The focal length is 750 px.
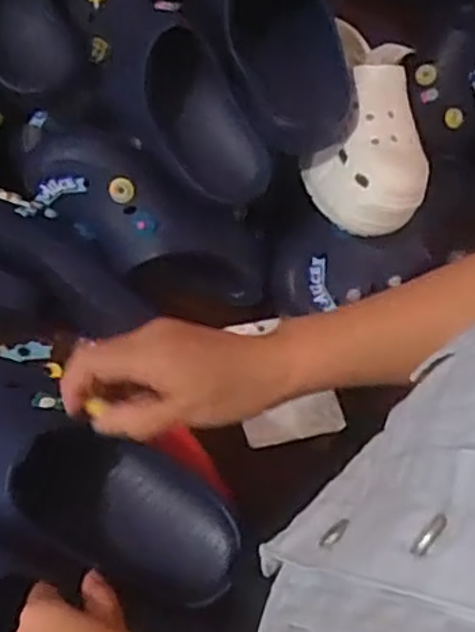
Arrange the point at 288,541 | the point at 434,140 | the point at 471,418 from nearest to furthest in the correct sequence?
the point at 471,418
the point at 288,541
the point at 434,140

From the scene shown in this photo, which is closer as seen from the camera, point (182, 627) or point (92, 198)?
point (182, 627)

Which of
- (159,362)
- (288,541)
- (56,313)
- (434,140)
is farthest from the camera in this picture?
(434,140)

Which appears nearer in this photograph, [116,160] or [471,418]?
[471,418]

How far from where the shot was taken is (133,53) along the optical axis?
2.394 feet

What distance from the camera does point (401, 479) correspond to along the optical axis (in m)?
0.27

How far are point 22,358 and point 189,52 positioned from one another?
1.242ft

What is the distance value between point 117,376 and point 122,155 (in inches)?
15.27

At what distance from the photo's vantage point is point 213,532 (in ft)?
1.67

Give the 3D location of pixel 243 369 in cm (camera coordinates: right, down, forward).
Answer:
(0.4, 3.2, 44.9)

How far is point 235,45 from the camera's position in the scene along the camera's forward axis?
686mm

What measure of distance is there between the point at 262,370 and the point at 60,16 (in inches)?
18.57

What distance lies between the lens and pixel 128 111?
758mm

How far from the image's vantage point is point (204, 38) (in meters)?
0.70

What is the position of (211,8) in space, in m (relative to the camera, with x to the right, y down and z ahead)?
(-0.025, -0.290, 0.723)

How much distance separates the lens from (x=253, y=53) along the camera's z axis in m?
0.69

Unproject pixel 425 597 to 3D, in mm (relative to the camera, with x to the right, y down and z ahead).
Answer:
(54, 81, 215)

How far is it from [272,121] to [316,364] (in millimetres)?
337

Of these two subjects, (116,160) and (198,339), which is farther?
(116,160)

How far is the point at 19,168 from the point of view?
87.6cm

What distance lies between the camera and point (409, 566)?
0.745 feet

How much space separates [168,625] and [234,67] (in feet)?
1.59

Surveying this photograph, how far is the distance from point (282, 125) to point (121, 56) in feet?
0.57
